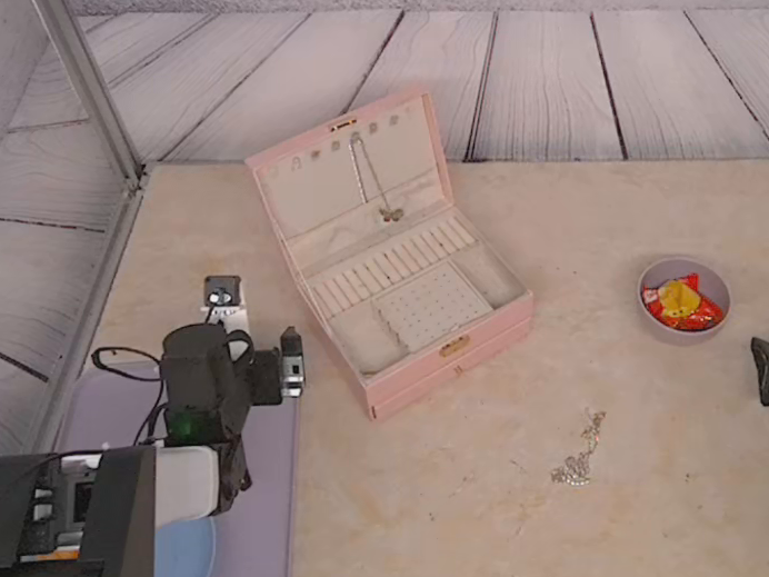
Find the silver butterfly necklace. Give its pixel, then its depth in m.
(357, 142), 0.978 m
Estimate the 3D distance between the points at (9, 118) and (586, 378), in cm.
74.3
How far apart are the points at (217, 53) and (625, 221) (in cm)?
59.9
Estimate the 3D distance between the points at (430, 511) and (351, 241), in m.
0.332
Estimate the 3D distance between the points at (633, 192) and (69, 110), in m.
0.783
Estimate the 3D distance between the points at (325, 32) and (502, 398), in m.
0.523
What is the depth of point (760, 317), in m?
1.064
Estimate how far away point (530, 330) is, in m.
1.039
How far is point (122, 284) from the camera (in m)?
1.107
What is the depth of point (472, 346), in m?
0.978
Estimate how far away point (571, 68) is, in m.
1.142
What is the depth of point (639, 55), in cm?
112.7
